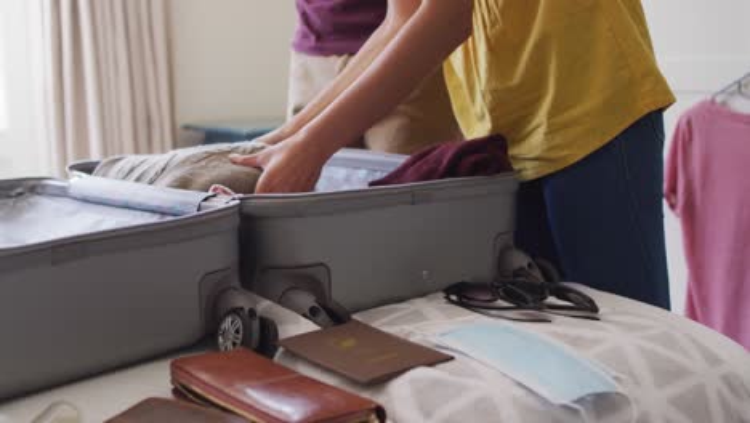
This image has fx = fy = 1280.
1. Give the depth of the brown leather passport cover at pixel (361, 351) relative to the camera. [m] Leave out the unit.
1.08
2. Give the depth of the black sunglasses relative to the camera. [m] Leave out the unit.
1.23
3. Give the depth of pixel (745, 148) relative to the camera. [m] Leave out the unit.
1.75
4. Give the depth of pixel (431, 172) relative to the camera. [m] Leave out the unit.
1.31
